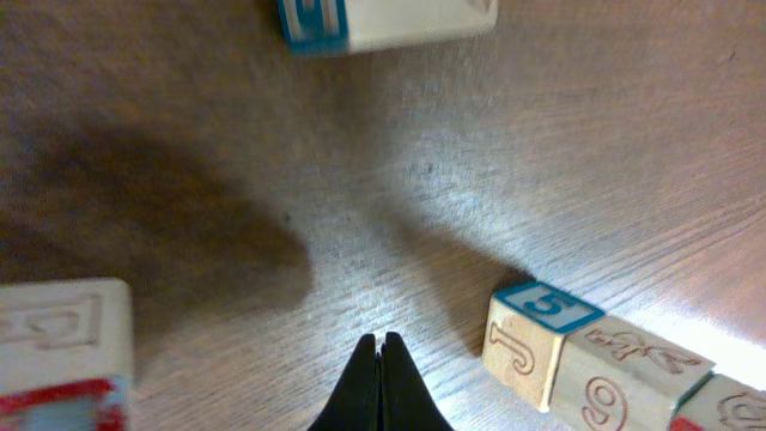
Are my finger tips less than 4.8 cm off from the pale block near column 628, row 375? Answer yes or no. No.
